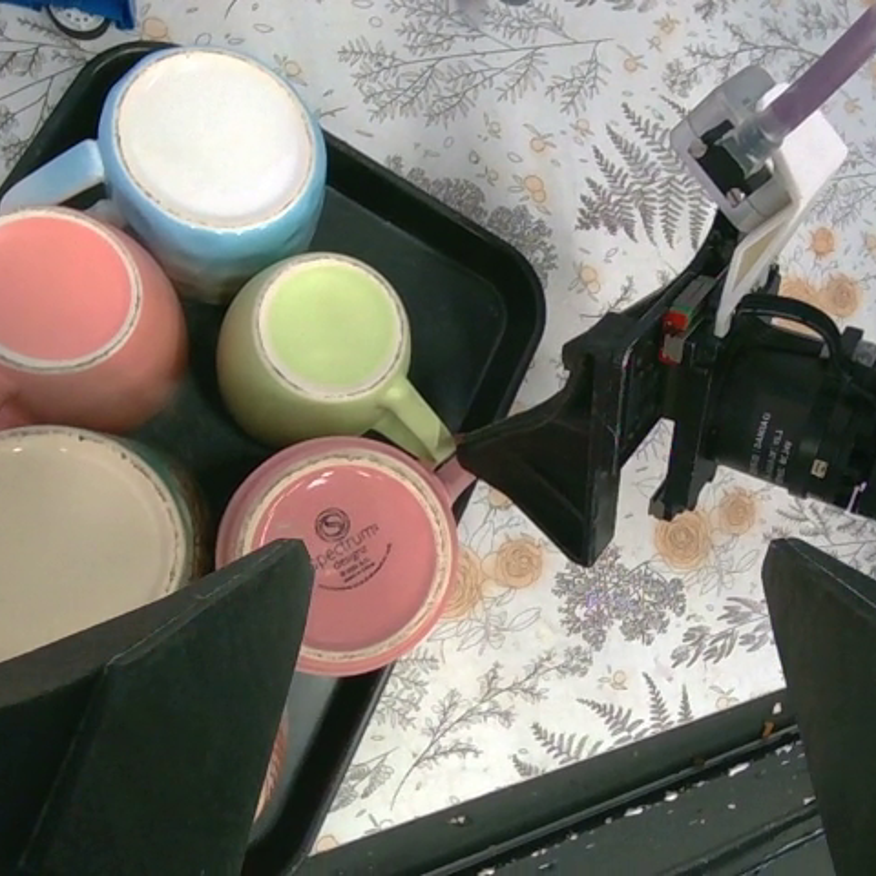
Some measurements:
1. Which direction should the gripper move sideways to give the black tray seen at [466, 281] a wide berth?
Right
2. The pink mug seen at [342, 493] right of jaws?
No
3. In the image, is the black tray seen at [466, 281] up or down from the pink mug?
Up
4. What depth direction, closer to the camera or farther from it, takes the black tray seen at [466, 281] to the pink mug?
Closer
